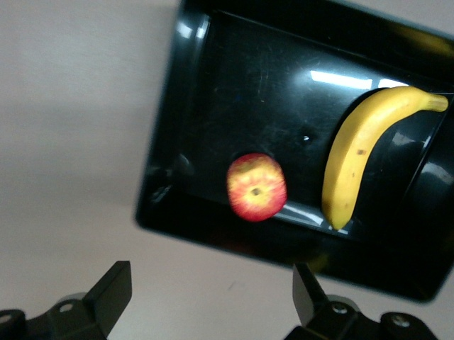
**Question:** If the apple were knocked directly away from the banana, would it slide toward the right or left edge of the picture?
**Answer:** left

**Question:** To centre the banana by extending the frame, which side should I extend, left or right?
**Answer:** right

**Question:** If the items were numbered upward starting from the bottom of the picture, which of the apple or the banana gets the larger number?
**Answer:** the banana

